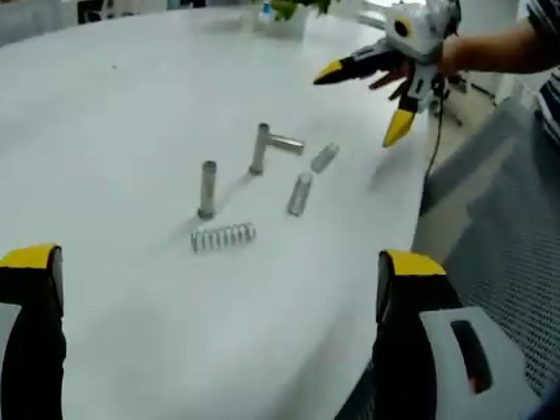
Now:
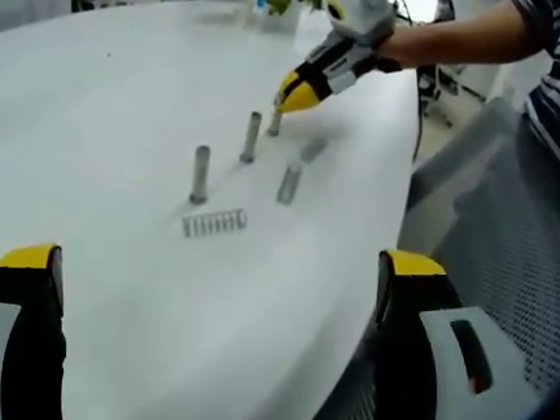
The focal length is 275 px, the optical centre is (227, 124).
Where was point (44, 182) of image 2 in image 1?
[50, 197]
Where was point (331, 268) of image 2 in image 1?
[342, 282]
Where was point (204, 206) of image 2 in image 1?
[212, 221]
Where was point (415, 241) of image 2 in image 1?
[428, 248]
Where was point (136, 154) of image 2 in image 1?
[143, 169]
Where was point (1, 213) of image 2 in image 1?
[8, 229]
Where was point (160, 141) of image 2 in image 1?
[166, 155]
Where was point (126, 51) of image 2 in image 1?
[132, 62]
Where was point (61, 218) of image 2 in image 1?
[67, 234]
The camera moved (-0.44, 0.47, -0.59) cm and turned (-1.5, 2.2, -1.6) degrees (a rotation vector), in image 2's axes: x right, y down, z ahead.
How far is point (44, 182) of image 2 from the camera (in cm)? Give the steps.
Match in image 1: (50, 197)
Lens distortion: too large to triangulate
Depth ~ 22.9 cm
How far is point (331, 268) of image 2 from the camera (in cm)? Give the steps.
Match in image 1: (342, 282)
Lens distortion: too large to triangulate
Depth ~ 19.4 cm
